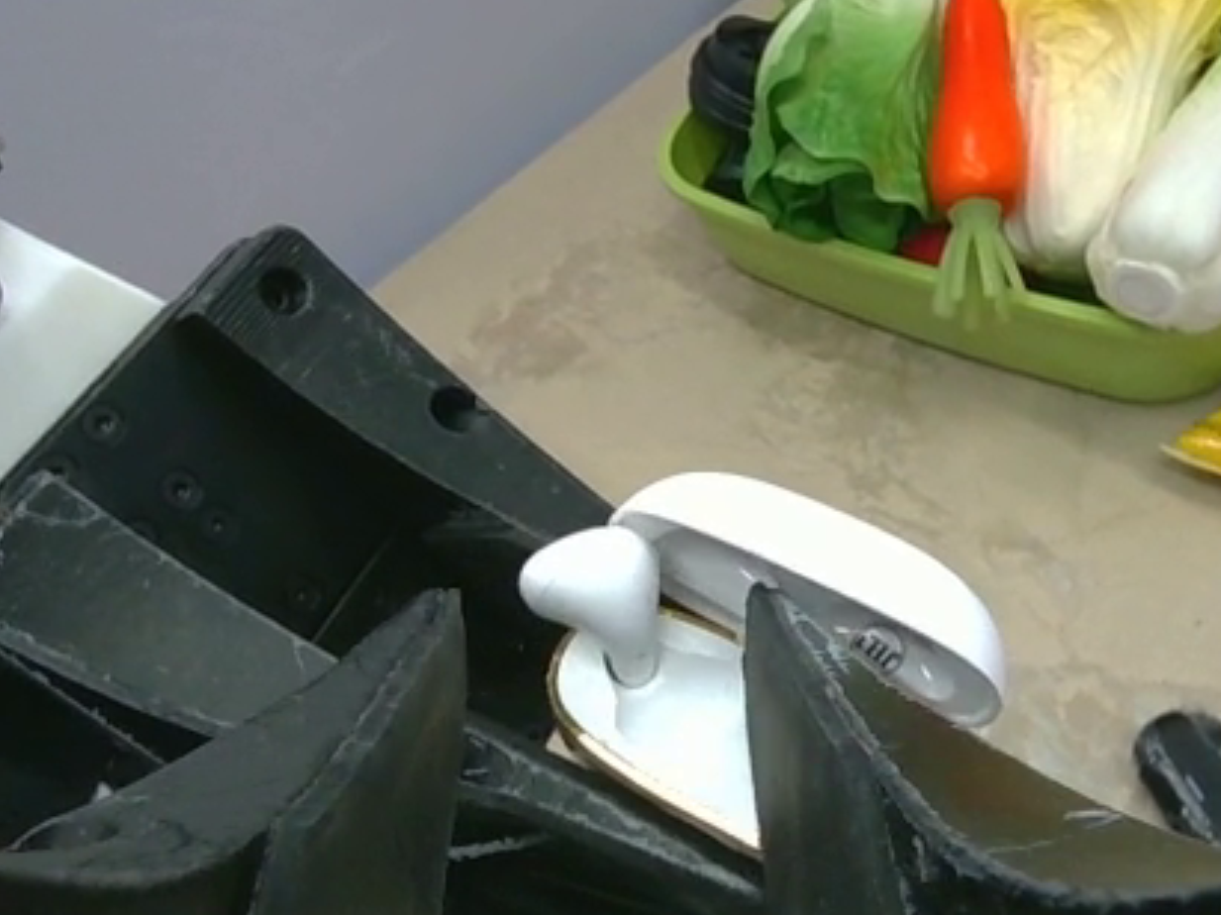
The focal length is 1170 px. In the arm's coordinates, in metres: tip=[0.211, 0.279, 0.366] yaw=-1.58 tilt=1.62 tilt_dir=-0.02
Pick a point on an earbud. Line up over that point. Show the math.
Earbud: at (592, 580)
Where the gripper would land: (600, 613)
Gap right in the picture ~ 0.000 m
Gap up in the picture ~ 0.001 m
Picture right, in the arm's axes = (cos(yaw), sin(yaw)) = (cos(-1.58), sin(-1.58)) = (-0.009, -1.000)
Picture up, in the arm's axes = (-sin(yaw), cos(yaw)) = (1.000, -0.009)
Move = gap right * picture right + gap up * picture up = 0.000 * (-0.009, -1.000) + 0.001 * (1.000, -0.009) = (0.001, 0.000) m
New position = tip + move = (0.211, 0.279) + (0.001, 0.000) = (0.212, 0.279) m
Distance to move = sqrt(0.001**2 + 0.000**2) = 0.001 m
Already lined up (within 0.02 m)? 0.001 < 0.02, so yes
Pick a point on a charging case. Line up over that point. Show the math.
Charging case: at (729, 536)
Where the gripper would land: (600, 613)
Gap right in the picture ~ 0.018 m
Gap up in the picture ~ 0.002 m
Picture right, in the arm's axes = (cos(yaw), sin(yaw)) = (cos(-1.58), sin(-1.58)) = (-0.009, -1.000)
Picture up, in the arm's axes = (-sin(yaw), cos(yaw)) = (1.000, -0.009)
Move = gap right * picture right + gap up * picture up = 0.018 * (-0.009, -1.000) + 0.002 * (1.000, -0.009) = (0.002, -0.018) m
New position = tip + move = (0.211, 0.279) + (0.002, -0.018) = (0.213, 0.261) m
Distance to move = sqrt(0.002**2 + (-0.018)**2) = 0.018 m
Already lined up (within 0.02 m)? 0.018 < 0.02, so yes
